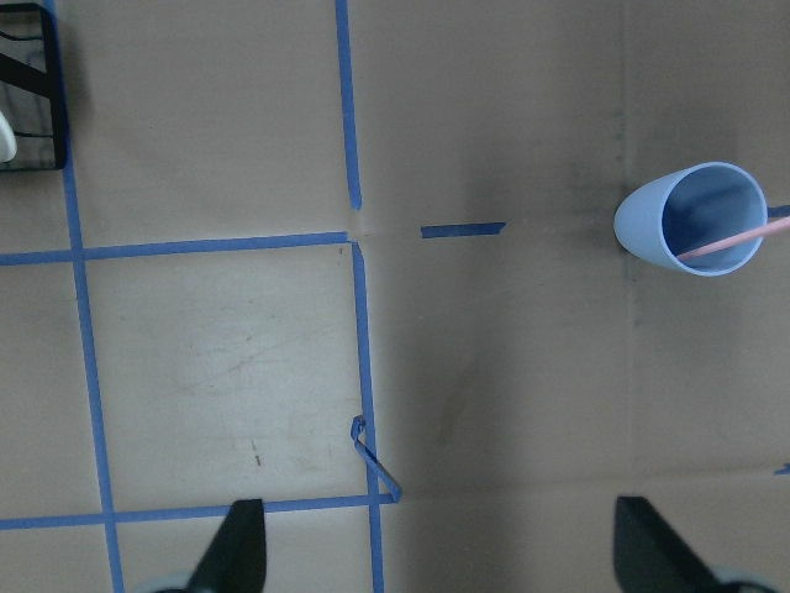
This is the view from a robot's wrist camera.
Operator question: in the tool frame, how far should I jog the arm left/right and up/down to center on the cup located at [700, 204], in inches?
9.0 inches right and 4.0 inches up
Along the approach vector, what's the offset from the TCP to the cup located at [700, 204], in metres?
~0.308 metres
